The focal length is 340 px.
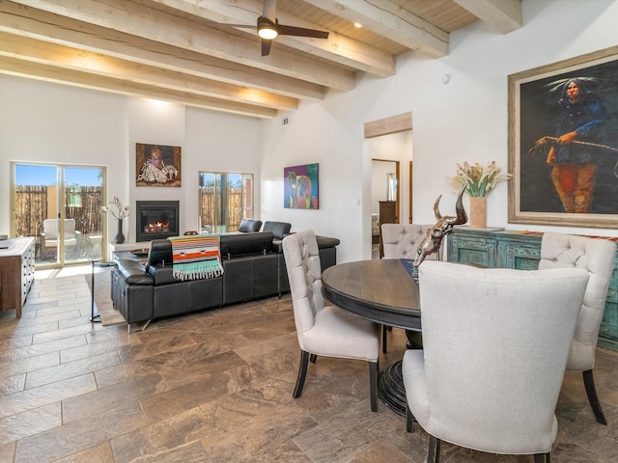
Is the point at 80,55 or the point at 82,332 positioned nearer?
the point at 82,332

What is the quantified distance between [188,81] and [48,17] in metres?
2.19

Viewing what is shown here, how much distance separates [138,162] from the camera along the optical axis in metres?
7.38

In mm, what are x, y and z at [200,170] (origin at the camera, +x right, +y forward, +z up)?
(-2645, 8312, 1493)

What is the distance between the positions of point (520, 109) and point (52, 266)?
838 cm

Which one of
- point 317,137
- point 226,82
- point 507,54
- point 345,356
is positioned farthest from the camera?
point 317,137

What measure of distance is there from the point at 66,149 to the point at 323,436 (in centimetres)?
746

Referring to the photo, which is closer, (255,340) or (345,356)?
(345,356)

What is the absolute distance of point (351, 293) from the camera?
1.96 meters

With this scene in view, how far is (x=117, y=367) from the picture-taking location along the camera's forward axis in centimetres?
270

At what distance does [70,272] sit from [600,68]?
8.37 m

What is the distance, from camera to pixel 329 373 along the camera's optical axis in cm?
260

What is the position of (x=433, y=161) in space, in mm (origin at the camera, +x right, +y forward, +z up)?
(1738, 4781, 981)

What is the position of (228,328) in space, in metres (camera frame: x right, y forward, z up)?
(-0.84, 3.54, -1.01)

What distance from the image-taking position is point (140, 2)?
3.76 meters

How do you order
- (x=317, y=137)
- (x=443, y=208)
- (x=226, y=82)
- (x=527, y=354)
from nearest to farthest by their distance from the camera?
(x=527, y=354), (x=443, y=208), (x=226, y=82), (x=317, y=137)

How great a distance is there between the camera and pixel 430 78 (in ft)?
15.7

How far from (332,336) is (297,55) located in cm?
452

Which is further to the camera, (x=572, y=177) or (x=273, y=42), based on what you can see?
(x=273, y=42)

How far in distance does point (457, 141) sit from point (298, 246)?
327cm

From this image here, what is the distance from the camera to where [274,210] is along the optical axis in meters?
8.46

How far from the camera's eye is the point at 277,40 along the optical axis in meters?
4.07

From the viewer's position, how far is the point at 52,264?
22.6 ft
